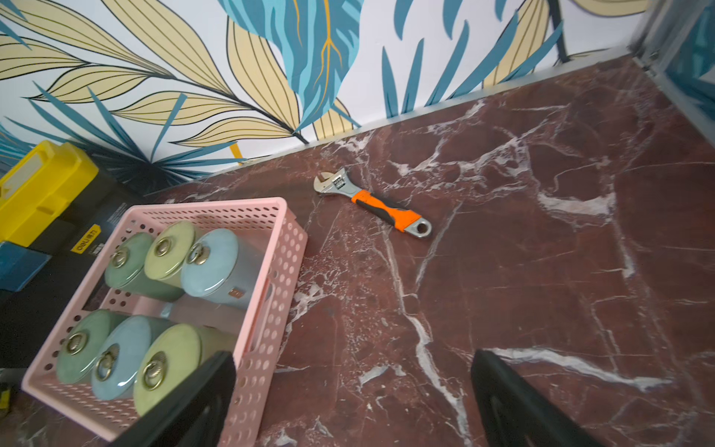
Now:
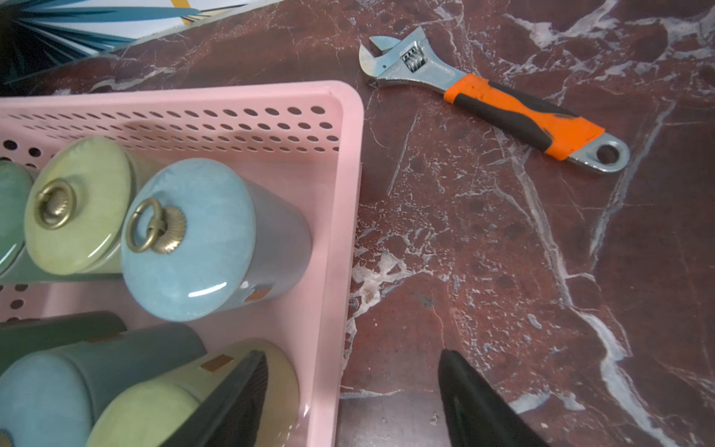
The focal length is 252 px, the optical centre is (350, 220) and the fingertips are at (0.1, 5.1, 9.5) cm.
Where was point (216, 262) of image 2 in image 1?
[218, 269]
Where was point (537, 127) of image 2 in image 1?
[389, 215]
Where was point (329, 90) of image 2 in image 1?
[276, 200]
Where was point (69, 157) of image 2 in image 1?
[171, 229]
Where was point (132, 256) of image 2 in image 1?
[186, 266]
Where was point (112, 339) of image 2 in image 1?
[165, 321]
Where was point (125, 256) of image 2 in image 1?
[184, 267]
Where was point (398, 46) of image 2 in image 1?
[332, 177]
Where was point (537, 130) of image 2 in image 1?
[388, 216]
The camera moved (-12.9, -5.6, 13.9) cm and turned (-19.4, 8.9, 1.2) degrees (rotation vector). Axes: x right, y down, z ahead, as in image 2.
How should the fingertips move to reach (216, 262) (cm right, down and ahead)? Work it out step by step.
In image 1: (218, 269)
Lens distortion: small
Without the rotation = (218, 269) rotated by (19.4, -8.9, -1.2) degrees = (165, 187)
Disparity in y = 187 − 262 = -75 px
Pixels from centre = 187 − 220 = -33 px
Depth = (focal length × move down − pixels from centre × move ahead) / disparity = (252 × (-5.6) − (-33) × 13.9) / (-75) = (-1411.2 − (-458.7)) / (-75) = -952.5 / (-75) = 12.7 cm
Right of the camera = (x − centre x) × depth / focal length = (216 − 350) × 12.7 / 252 = -6.8 cm
Down from the camera = (y − centre y) × depth / focal length = (262 − 220) × 12.7 / 252 = 2.1 cm
From the fingertips = (right, down, depth) − fingertips = (-6.8, 2.1, 12.7) − (0.1, 5.1, 9.5) = (-6.9, -3.0, 3.2) cm
Between the fingers? no
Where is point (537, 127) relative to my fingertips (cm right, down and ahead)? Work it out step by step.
In image 1: (389, 215)
Lens distortion: small
Without the rotation = (389, 215) rotated by (19.4, -8.9, -1.2) degrees = (349, 126)
Disparity in x = 349 − 537 = -188 px
Pixels from centre = 349 − 350 = -1 px
Depth = (focal length × move right − pixels from centre × move ahead) / disparity = (252 × (-12.9) − (-1) × 13.9) / (-188) = (-3250.8 − (-13.9)) / (-188) = -3236.9 / (-188) = 17.2 cm
Right of the camera ≈ 12.8 cm
Down from the camera ≈ -5.9 cm
From the fingertips = (right, down, depth) − fingertips = (12.8, -5.9, 17.2) − (0.1, 5.1, 9.5) = (12.7, -11.0, 7.7) cm
Between the fingers? no
